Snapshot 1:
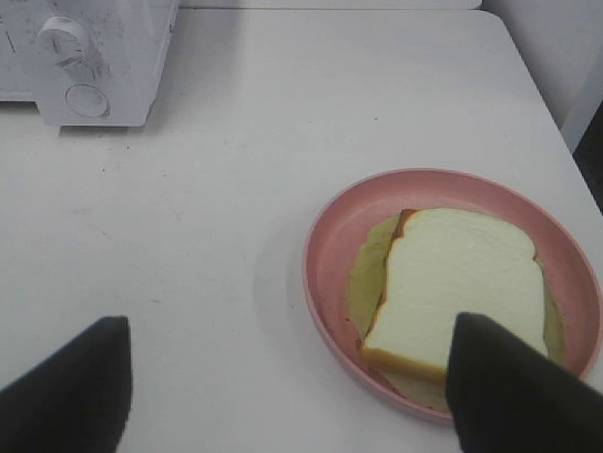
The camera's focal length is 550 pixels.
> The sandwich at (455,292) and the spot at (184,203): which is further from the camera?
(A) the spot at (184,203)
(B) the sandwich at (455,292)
A
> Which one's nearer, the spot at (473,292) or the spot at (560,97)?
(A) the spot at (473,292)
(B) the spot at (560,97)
A
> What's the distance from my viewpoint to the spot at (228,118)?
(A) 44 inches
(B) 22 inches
B
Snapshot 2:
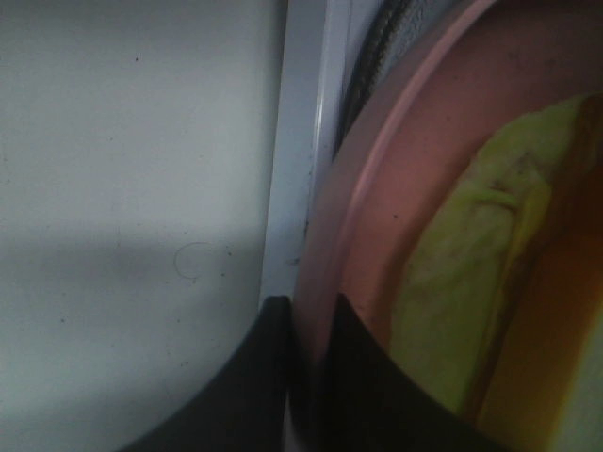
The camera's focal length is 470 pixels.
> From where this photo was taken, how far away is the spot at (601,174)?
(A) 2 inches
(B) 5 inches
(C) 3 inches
B
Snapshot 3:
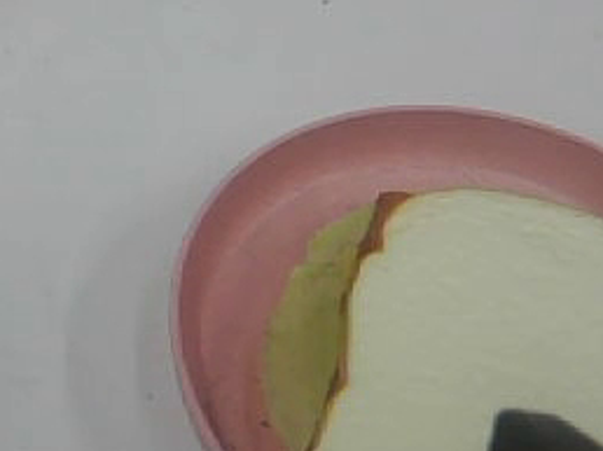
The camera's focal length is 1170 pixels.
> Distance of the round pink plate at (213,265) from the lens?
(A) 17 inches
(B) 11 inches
A
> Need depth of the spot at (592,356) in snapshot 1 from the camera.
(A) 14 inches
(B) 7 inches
A
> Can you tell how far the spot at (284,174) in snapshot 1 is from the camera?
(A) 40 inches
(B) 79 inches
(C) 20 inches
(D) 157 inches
C
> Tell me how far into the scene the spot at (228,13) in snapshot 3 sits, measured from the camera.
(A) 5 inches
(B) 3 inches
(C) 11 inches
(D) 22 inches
D
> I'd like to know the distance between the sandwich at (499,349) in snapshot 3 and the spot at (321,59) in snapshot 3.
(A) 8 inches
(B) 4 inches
A
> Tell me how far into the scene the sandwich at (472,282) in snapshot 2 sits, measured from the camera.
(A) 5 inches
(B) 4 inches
A
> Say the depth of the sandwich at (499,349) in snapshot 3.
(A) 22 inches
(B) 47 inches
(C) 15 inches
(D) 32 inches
C
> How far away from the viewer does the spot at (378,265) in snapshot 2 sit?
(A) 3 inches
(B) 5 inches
B
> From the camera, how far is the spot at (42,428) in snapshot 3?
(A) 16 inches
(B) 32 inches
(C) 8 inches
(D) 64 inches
A
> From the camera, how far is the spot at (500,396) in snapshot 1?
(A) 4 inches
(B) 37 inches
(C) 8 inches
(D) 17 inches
A
